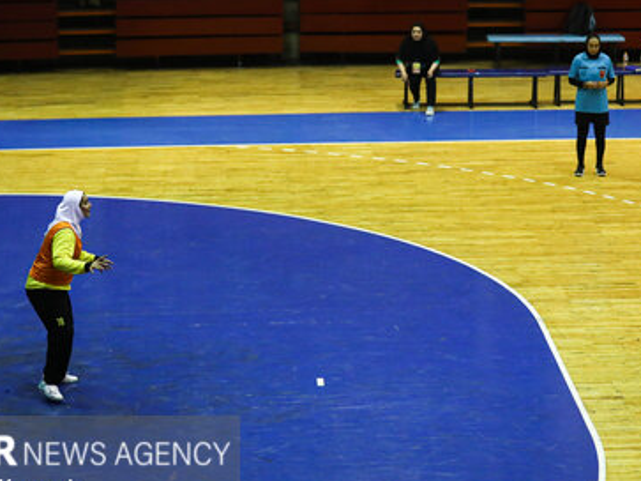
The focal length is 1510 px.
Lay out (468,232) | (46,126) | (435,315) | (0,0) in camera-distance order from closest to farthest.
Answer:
(435,315) < (468,232) < (46,126) < (0,0)

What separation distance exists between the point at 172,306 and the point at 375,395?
10.6 ft

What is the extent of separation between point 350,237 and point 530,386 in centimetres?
516

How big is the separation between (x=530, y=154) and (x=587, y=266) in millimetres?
5940

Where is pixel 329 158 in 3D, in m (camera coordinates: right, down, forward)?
(0.13, -1.18, 21.76)

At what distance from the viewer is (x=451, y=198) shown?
1910 cm

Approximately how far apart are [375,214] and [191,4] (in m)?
14.2

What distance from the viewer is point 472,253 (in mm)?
16531

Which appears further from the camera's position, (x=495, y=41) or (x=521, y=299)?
(x=495, y=41)

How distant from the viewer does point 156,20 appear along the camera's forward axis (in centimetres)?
3131

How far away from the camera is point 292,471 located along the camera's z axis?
10.9 meters

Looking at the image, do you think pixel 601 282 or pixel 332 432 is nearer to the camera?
pixel 332 432

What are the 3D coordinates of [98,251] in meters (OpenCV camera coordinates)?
(-2.46, 0.13, 16.92)

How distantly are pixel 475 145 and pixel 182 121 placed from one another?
528 centimetres

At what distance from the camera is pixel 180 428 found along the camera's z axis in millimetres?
11793

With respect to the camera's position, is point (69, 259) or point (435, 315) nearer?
point (69, 259)

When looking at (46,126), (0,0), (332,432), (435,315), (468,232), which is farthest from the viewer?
(0,0)

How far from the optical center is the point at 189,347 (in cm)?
1373

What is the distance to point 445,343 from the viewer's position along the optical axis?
537 inches

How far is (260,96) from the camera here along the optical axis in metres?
27.6

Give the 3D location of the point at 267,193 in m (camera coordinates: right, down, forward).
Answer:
(-0.68, -0.60, 19.62)

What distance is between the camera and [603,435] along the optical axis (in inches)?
451

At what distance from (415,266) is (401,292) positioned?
962 mm
